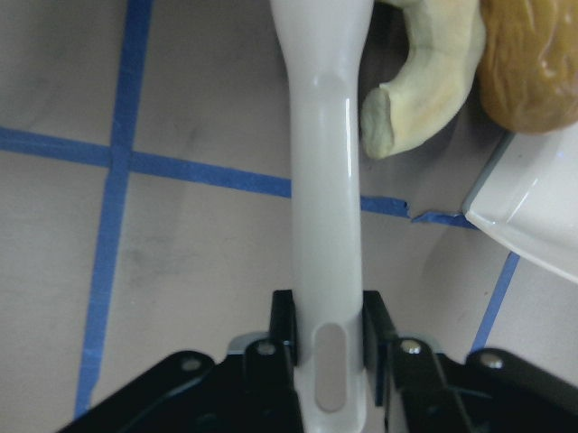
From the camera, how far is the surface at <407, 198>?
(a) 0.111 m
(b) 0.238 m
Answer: (b)
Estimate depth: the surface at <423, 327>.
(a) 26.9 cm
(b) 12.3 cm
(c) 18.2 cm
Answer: (a)
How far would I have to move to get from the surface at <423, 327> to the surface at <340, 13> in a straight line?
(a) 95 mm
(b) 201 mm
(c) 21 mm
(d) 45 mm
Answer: (b)
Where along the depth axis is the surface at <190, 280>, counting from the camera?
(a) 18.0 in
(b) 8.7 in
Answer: (b)
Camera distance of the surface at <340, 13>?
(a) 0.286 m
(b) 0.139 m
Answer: (b)
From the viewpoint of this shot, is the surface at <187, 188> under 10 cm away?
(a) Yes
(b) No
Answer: (b)
